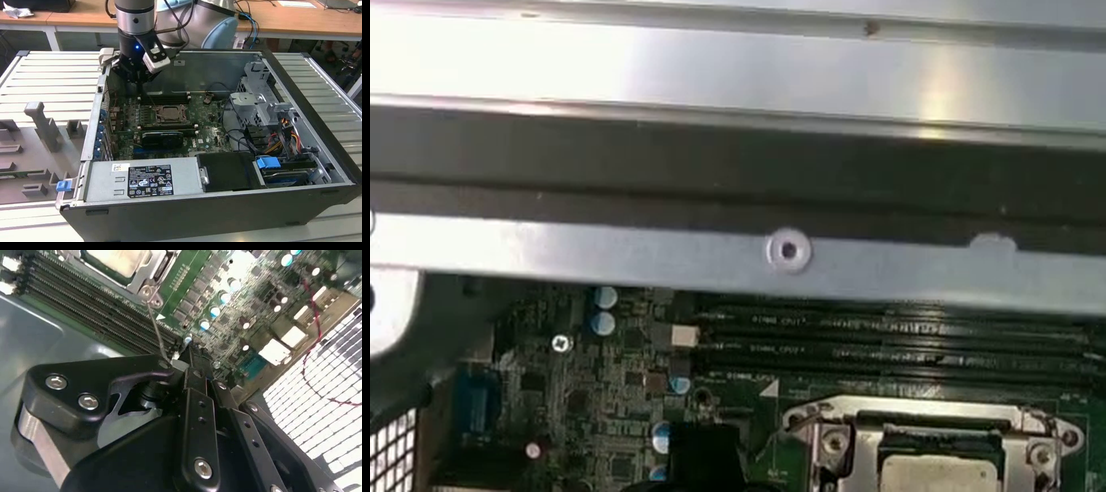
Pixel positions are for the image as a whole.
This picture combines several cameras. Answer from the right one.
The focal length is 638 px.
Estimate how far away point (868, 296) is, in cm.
7.2
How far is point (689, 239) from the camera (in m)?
0.072
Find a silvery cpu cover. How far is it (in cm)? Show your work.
Position in the image: (918, 422)
Edges: (781, 433), (1058, 487)
Apparent size = sqrt((1058 - 781)^2 + (487 - 433)^2) = 282 px
True size ≈ 9.4 cm
Depth = focal length * true size / apparent size = 638 * 9.4 / 282 = 21.3 cm
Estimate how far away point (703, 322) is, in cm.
21.5
